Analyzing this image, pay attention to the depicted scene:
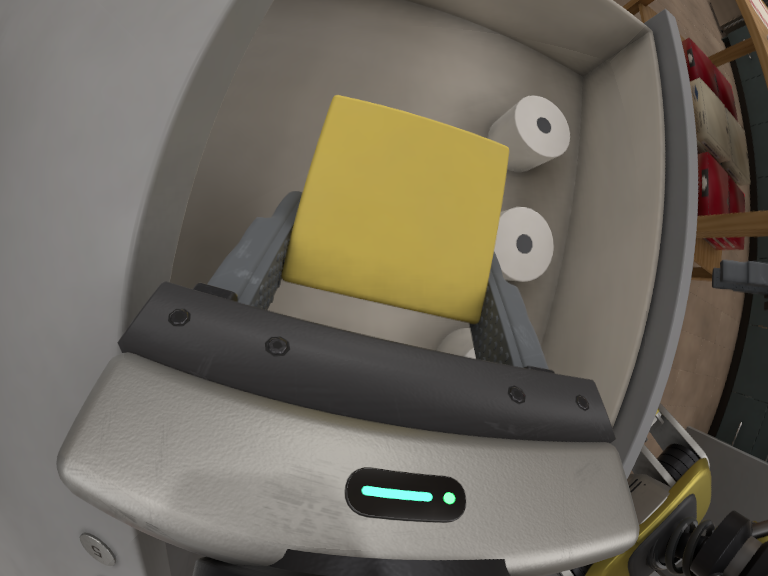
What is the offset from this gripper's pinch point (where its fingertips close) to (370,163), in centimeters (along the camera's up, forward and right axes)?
(2.1, -3.5, -0.7)

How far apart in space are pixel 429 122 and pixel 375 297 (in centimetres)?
7.1

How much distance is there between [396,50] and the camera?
279 mm

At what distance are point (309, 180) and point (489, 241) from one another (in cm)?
7.0

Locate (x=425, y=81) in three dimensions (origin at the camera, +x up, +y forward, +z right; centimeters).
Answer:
(20.3, 28.5, 4.1)

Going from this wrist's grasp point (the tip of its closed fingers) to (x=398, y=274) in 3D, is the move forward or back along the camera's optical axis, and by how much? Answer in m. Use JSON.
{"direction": "back", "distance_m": 0.033}

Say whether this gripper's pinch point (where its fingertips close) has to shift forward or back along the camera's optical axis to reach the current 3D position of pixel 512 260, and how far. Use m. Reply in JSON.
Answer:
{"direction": "forward", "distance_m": 0.097}

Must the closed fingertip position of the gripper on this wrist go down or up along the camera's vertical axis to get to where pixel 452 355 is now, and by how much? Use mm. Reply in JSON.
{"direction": "down", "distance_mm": 39}

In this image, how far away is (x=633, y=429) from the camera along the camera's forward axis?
0.593 ft

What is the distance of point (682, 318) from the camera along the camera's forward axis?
174mm

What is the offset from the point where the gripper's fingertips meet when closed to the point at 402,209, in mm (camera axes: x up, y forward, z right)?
(4, -33, 4)

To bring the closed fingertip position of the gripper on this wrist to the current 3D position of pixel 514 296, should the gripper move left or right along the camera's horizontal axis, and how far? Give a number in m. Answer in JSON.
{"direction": "right", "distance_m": 0.047}

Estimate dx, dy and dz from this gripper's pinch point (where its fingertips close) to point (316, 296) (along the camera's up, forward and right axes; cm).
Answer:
(-3.1, 13.7, -6.1)

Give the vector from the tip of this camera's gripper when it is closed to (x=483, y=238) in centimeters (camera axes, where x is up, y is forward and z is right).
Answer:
(-0.5, -2.9, 3.5)

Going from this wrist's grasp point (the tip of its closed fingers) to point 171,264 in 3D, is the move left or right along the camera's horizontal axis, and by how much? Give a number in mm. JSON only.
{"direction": "left", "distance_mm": 94}

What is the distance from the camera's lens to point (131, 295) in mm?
96

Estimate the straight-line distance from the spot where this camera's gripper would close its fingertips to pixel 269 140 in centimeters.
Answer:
19.5

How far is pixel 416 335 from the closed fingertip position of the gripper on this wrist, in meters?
0.167

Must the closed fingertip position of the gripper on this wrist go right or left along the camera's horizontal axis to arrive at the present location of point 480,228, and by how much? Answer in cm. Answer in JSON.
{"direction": "right", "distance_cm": 3.4}

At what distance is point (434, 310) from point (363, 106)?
8.2 centimetres
